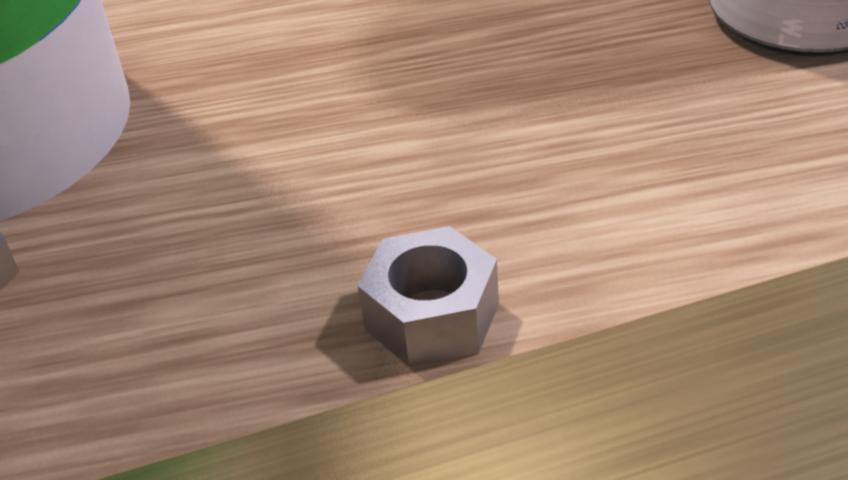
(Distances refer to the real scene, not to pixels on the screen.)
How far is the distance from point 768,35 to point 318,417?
0.17 metres

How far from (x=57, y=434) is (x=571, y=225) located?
0.397 ft

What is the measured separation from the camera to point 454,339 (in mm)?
234

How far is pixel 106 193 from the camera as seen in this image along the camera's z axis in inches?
11.35

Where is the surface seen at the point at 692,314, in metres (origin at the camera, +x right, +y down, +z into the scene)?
(0.053, 0.015, 0.226)

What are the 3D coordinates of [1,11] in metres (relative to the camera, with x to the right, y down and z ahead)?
(-0.094, -0.051, 0.256)

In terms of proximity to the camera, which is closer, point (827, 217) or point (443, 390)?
point (443, 390)

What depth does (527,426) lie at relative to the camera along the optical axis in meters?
0.21

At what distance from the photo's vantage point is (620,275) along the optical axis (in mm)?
252

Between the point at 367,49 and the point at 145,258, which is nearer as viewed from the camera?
the point at 145,258

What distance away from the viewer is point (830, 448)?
200mm

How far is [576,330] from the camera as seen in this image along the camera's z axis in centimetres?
24.1

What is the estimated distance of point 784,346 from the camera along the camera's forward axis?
218 millimetres

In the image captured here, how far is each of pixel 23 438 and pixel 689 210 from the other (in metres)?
0.15

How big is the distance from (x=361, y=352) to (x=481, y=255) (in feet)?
0.11

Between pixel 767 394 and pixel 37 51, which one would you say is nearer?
pixel 767 394

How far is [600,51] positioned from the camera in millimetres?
318

